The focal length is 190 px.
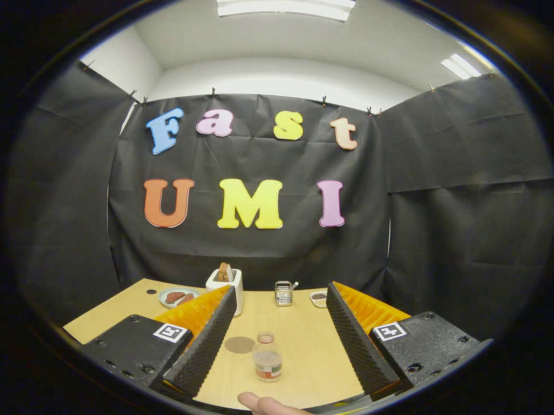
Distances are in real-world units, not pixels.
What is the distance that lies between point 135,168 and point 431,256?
187.5cm

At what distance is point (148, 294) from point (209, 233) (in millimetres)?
507

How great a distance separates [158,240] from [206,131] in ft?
2.621

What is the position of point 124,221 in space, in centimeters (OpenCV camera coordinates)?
(-93.4, 8.3, 87.6)

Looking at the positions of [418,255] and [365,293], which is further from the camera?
[365,293]

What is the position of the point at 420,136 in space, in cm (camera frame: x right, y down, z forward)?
(87.1, -51.0, 83.0)

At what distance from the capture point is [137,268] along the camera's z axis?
34.58 inches

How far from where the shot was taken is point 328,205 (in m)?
1.058

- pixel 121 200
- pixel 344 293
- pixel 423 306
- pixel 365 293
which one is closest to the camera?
pixel 344 293

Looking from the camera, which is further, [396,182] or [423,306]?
[396,182]

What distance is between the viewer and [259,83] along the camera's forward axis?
1.200 metres

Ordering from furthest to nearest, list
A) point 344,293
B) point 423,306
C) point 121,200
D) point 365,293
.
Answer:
1. point 365,293
2. point 121,200
3. point 423,306
4. point 344,293

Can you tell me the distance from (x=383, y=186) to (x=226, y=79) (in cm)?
155.5

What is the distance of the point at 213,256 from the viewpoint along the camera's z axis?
0.936 meters

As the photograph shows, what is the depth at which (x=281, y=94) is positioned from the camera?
1.191m

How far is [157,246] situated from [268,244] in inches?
25.15

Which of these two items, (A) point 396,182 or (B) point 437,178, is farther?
(A) point 396,182

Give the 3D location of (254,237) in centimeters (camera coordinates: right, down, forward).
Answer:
(-11.8, 18.3, 98.3)

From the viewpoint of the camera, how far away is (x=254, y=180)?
3.397 feet

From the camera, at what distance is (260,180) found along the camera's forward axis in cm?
103.9

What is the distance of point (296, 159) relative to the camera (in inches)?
43.16

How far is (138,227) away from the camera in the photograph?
2.945 feet

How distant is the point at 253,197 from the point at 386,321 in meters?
0.972
